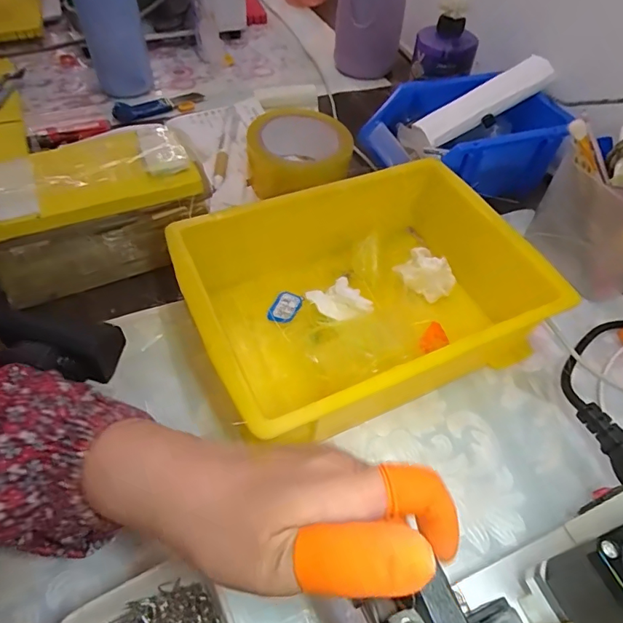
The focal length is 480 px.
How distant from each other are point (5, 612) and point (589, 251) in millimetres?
480

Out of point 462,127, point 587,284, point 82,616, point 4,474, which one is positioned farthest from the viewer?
point 462,127

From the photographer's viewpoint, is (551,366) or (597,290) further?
(597,290)

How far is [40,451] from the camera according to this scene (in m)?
0.204

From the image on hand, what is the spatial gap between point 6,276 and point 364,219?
279mm

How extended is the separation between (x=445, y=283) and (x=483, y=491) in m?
0.162

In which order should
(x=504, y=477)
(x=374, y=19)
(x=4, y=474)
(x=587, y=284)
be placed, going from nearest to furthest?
(x=4, y=474)
(x=504, y=477)
(x=587, y=284)
(x=374, y=19)

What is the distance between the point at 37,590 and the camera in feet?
0.862

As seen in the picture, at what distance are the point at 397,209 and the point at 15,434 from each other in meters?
0.325

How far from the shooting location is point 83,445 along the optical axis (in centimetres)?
20.1

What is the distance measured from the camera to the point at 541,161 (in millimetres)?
473

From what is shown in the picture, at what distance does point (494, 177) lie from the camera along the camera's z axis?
1.560 feet

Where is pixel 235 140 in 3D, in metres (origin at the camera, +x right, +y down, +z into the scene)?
(-0.085, -0.191, 0.530)

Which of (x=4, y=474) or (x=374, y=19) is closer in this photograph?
(x=4, y=474)

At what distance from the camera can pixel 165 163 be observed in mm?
357

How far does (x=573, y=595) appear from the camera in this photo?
0.217 meters

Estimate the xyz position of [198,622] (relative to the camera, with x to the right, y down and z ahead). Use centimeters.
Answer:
(-5.9, 16.2, 24.8)

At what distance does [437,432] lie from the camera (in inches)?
13.21

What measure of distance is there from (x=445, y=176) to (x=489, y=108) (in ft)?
0.474

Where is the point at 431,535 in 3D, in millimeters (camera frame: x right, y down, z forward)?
(47, 87, 185)

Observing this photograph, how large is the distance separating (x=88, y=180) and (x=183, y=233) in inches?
3.06

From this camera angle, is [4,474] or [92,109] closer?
[4,474]

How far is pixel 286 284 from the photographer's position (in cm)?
41.5
